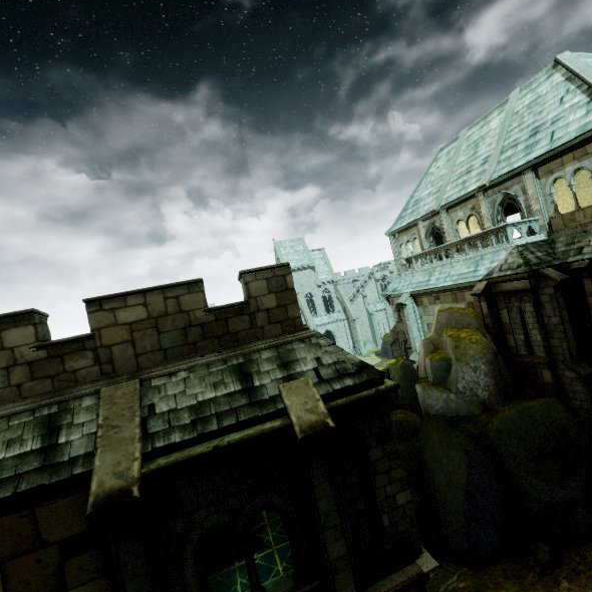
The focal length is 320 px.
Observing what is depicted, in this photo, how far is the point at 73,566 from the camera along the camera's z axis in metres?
6.03

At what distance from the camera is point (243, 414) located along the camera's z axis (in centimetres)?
711

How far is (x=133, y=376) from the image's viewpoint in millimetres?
7601

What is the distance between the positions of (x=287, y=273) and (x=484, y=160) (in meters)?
19.0

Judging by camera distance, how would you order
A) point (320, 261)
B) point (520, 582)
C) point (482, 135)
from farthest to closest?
point (320, 261) > point (482, 135) > point (520, 582)

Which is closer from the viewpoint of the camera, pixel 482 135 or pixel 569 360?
pixel 569 360

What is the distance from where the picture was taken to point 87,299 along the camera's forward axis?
25.0 feet

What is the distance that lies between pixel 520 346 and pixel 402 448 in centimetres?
785

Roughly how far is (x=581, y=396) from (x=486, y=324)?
4.85 metres

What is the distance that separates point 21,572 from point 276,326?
21.5 ft

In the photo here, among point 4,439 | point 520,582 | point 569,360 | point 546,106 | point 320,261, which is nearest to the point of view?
point 4,439

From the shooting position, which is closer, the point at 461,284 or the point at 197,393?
the point at 197,393

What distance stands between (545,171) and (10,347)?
2235 centimetres

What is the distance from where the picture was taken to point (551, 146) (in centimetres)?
1549

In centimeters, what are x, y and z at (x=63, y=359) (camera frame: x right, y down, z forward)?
(-523, 144, 740)

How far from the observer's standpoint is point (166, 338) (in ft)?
26.2

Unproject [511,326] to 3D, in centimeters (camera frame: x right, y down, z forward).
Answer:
(1106, 158, 1622)

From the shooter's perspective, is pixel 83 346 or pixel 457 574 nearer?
pixel 83 346

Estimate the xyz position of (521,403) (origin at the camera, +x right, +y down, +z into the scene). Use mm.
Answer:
(10098, 4835, 14176)

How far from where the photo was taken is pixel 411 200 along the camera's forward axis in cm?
2865

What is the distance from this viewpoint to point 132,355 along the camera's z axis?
306 inches

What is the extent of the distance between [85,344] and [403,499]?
8479 millimetres

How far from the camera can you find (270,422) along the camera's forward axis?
23.2 ft
